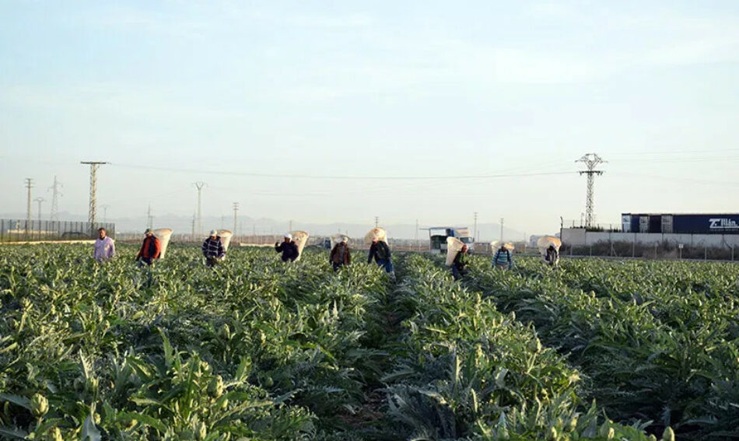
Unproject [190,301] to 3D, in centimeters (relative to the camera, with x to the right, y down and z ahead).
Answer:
(-196, 89, 809)

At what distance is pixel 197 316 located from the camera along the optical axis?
7441 mm

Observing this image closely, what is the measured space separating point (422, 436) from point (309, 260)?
1711 cm

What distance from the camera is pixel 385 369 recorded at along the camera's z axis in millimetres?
8734

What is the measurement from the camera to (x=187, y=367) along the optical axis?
4707 millimetres

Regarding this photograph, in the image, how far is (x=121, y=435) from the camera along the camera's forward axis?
11.8 feet

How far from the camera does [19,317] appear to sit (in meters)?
6.66

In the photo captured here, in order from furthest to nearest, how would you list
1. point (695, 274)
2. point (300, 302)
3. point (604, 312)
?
point (695, 274) > point (300, 302) > point (604, 312)

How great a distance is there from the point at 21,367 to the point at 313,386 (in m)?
2.14

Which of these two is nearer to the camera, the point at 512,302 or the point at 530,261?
the point at 512,302

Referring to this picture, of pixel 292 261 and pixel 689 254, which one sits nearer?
pixel 292 261

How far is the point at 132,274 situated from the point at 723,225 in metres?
62.0

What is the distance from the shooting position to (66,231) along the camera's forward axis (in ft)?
250

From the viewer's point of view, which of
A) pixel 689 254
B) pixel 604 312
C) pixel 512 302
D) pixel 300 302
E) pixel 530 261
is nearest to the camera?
pixel 604 312

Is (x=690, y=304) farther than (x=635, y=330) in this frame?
Yes

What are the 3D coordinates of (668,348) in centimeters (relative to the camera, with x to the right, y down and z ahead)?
(265, 114, 654)

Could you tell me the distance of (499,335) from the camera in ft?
21.4

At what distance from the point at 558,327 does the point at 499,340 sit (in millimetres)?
3492

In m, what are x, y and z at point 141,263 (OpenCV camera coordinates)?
(-5.28, 0.99, 17.14)

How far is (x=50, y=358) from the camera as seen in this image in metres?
5.00

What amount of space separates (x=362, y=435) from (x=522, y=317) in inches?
249

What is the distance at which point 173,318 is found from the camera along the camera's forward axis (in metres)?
6.94

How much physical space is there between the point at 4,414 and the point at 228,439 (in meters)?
1.52
